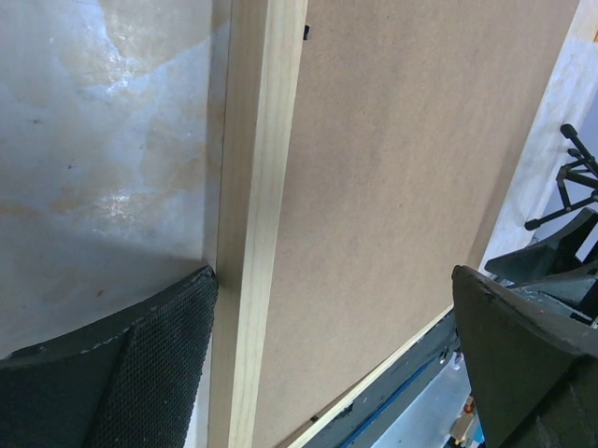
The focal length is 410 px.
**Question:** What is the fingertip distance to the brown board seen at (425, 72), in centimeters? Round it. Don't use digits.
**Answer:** Twelve centimetres

